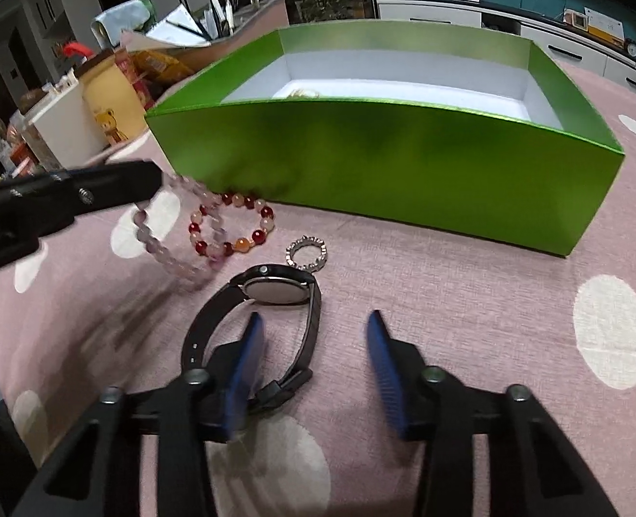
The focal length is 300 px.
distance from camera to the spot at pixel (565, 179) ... 92 millimetres
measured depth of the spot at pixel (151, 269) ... 176 millimetres
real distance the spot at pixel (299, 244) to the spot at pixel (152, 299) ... 97 millimetres
